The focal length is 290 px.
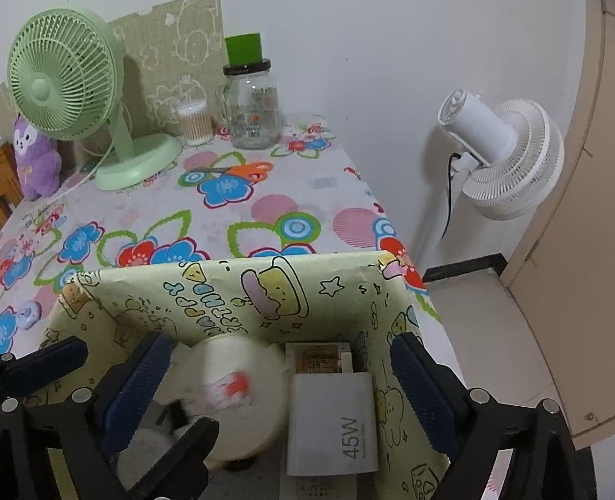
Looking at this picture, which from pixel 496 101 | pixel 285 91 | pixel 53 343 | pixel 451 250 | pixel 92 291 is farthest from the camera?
pixel 451 250

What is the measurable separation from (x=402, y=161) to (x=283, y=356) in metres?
0.629

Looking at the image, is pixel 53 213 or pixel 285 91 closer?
pixel 53 213

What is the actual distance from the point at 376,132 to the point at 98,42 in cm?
56.5

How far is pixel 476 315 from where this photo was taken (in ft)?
3.329

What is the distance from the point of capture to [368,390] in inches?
5.39

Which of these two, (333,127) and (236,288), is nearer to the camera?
(236,288)

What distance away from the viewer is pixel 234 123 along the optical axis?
40.4 centimetres

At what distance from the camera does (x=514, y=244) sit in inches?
41.36

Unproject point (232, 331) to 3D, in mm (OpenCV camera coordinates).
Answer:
(-47, 51, 173)

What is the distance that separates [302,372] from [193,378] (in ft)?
0.221

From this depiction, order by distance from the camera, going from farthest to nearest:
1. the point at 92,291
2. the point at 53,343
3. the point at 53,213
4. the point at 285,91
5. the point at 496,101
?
the point at 496,101, the point at 285,91, the point at 53,213, the point at 92,291, the point at 53,343

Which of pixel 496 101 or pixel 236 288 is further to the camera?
pixel 496 101

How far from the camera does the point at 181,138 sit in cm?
48.5

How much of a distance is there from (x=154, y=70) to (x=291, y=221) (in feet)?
1.371

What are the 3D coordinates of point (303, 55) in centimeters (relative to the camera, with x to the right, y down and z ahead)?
(0.2, -36.8, 46.0)

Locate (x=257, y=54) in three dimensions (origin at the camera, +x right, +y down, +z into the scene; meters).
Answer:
(-0.064, -0.279, 0.338)

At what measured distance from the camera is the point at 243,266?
14.2 centimetres

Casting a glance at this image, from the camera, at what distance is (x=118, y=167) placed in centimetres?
39.5

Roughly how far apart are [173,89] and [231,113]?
17.8 cm

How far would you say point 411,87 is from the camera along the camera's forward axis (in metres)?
0.535

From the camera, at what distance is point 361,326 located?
0.171 m

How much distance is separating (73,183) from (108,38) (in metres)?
0.336
